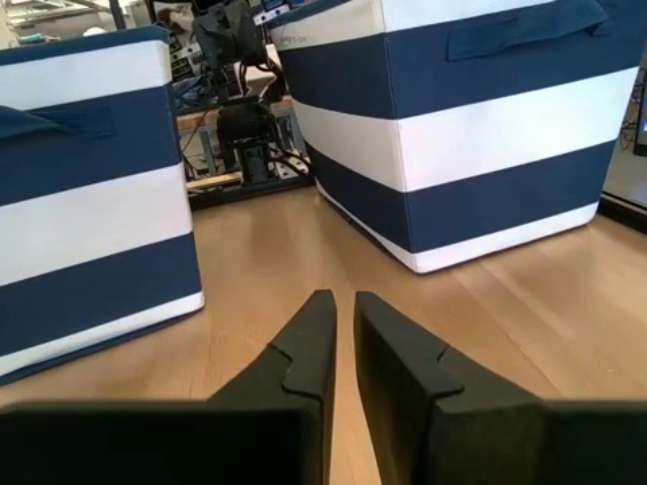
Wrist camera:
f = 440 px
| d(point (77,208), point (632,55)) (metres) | 0.499 |
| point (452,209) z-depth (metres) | 0.440 |
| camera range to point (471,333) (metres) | 0.360 |
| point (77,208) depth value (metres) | 0.353 |
